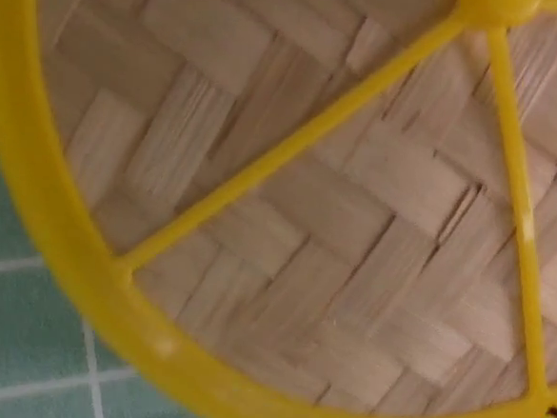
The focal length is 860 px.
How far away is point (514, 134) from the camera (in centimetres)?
21.7

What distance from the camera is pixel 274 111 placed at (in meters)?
0.202

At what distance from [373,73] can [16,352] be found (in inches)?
6.03

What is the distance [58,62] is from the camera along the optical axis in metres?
0.195

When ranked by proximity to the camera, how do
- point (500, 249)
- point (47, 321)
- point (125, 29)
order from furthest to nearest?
point (47, 321) > point (500, 249) > point (125, 29)

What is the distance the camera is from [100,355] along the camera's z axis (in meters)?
0.285

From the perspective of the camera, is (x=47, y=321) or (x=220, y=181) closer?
(x=220, y=181)

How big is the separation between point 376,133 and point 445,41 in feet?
0.088

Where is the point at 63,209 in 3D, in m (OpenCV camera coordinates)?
(-0.050, 0.000, 0.198)

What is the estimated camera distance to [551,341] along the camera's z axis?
227mm

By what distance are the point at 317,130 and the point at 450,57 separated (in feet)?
0.126

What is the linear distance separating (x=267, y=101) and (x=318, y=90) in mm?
12

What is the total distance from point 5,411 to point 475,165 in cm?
17.2

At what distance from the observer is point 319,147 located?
0.205 metres

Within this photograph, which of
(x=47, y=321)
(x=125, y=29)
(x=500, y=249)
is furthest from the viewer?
(x=47, y=321)

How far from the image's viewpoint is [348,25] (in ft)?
0.668

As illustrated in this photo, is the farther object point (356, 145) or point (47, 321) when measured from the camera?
point (47, 321)

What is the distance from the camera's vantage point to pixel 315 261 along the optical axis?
0.210m

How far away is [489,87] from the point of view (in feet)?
0.710

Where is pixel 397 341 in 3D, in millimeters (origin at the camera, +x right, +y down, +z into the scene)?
(30, 34, 218)

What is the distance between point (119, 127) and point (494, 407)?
12.0 centimetres

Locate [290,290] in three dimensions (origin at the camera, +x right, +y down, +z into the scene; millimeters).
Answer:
(3, 20, 210)

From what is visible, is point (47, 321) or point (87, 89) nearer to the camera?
point (87, 89)
